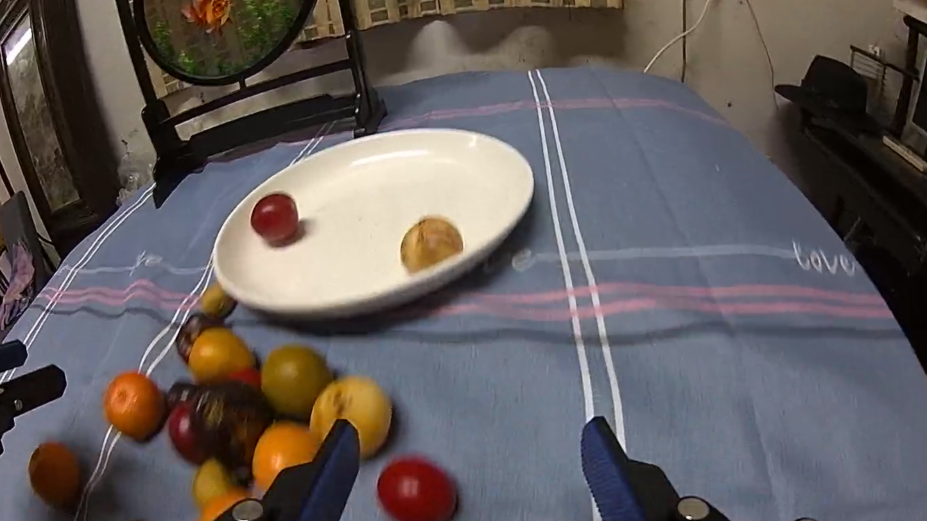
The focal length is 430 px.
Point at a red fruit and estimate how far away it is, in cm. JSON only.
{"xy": [276, 217], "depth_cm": 29.7}
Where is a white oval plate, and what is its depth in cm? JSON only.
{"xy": [479, 170], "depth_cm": 34.9}
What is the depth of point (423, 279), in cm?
22.7
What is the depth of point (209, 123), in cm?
112.1
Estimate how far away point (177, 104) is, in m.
1.06
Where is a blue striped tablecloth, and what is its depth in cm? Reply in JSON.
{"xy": [722, 350], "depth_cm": 19.3}
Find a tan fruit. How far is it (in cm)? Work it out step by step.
Location: (432, 243)
Opposite edges: (400, 254), (457, 229)
Size in pixels = √((457 - 400)² + (254 - 229)²) = 62 px
Real size ≈ 3.9 cm
Depth = focal length × real size / size in pixels = 430 × 3.9 / 62 = 27.0 cm
